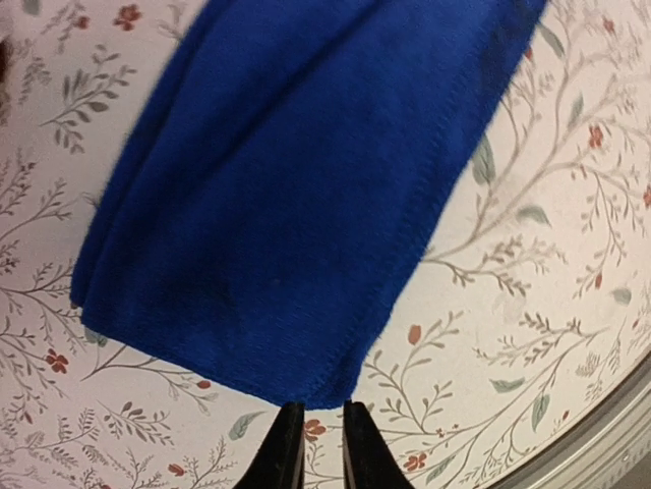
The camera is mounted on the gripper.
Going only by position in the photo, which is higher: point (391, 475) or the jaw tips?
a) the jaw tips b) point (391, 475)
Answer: a) the jaw tips
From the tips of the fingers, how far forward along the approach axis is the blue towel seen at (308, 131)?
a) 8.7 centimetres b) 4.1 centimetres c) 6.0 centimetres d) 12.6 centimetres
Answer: a) 8.7 centimetres
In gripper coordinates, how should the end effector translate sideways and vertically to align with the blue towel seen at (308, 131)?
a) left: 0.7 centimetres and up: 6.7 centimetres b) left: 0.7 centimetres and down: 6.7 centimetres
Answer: a) left: 0.7 centimetres and up: 6.7 centimetres
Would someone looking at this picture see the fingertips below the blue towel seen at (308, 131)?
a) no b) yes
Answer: b) yes
